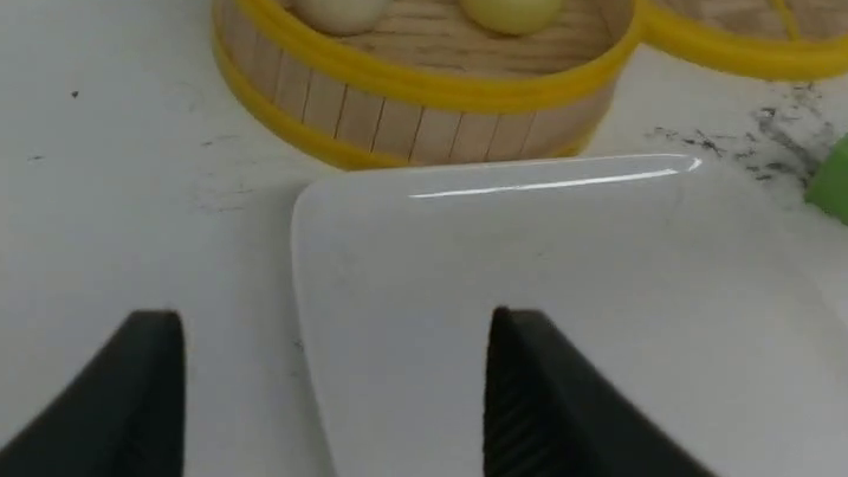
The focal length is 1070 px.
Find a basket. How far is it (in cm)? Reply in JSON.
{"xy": [426, 92], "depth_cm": 48.4}
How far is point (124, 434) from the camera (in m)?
0.088
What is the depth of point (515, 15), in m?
0.563
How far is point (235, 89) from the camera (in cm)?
54.9
